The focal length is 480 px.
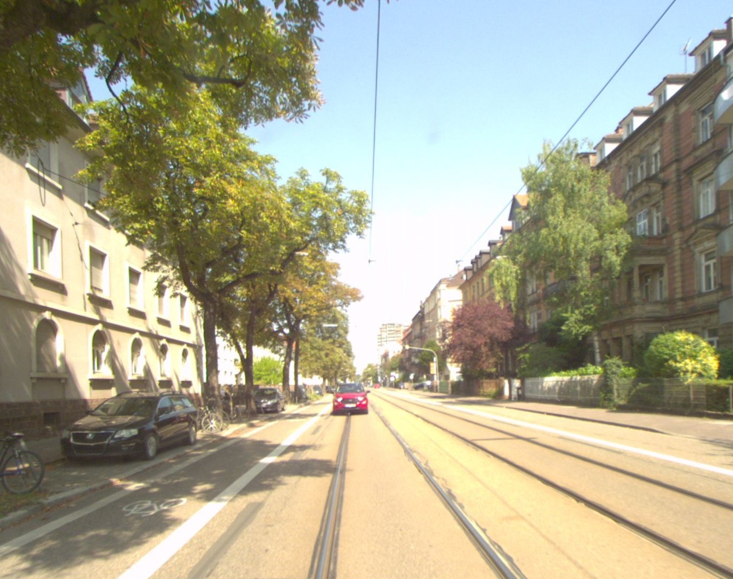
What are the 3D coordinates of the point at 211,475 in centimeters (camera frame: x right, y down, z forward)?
(-302, 359, 883)

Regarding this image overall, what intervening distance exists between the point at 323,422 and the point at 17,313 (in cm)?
1127

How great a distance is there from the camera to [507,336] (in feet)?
151

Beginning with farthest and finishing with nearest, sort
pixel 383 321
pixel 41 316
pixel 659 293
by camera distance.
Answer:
pixel 383 321 > pixel 659 293 > pixel 41 316

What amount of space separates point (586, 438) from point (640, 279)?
1954 centimetres

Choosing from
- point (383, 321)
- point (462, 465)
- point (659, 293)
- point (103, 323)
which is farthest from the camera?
point (383, 321)

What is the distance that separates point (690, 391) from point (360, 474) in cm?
1319

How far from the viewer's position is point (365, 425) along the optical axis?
1746 cm

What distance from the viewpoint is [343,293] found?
3669cm

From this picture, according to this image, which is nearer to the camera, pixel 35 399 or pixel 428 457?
pixel 428 457

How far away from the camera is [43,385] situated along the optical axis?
1414 cm

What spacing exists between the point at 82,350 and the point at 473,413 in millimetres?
16176

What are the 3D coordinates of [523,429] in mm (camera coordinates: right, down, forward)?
(4886, 4387, 14629)

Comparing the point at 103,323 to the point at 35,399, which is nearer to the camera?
the point at 35,399

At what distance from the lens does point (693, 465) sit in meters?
8.31

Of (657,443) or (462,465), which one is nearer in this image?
(462,465)

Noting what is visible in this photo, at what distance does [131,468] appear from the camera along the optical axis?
31.5ft

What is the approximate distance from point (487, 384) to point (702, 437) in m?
27.6

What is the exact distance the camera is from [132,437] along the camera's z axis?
9587mm

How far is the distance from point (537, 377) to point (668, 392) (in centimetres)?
1190

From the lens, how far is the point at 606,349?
2898 centimetres

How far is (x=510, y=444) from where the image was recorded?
1144 cm

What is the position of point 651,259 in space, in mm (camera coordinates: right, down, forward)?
(14842, -1349, 26240)
